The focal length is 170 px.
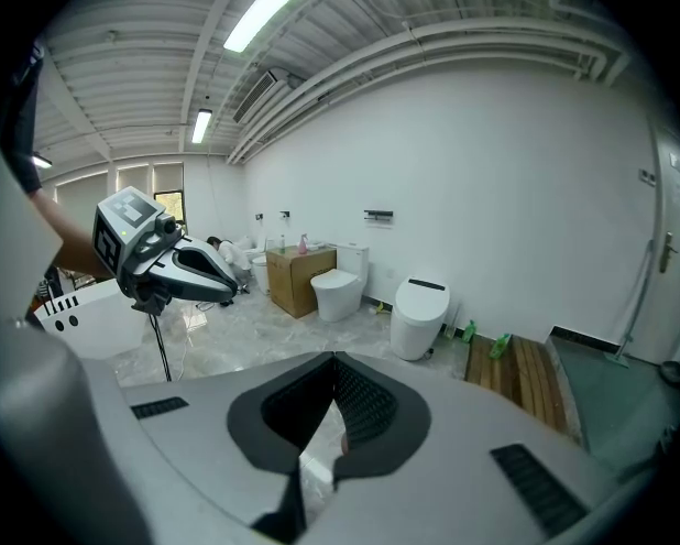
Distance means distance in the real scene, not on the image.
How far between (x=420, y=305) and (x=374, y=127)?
183.5cm

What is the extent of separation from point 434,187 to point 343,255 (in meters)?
1.129

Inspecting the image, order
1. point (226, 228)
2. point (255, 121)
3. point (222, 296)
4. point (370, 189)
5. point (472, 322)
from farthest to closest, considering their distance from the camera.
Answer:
point (226, 228)
point (255, 121)
point (370, 189)
point (472, 322)
point (222, 296)

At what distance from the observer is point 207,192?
3.288 m

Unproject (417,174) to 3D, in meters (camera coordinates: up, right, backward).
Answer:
(0.905, 0.725, -1.336)

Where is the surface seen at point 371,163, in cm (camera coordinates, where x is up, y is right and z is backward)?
(117.4, 34.4, -159.2)

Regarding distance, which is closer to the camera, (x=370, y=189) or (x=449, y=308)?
(x=449, y=308)

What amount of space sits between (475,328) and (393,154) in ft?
6.105

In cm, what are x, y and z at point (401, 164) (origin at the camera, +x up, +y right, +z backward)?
(104.6, 60.0, -140.2)

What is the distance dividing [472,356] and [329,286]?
4.461 feet

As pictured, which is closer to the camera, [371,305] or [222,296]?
[222,296]

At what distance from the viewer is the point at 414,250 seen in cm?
155.5

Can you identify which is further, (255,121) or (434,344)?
(255,121)

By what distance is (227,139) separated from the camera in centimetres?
268.0

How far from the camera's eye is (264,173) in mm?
3065

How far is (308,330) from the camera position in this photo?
1.558 m

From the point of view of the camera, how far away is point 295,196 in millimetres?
2547

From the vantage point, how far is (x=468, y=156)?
1.012 metres

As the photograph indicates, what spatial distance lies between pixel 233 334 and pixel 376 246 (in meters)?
1.757

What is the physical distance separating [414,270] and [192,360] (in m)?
2.208

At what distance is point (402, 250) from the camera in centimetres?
164.0

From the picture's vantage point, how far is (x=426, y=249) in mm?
1473

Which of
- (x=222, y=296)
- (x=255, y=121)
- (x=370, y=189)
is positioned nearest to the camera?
(x=222, y=296)
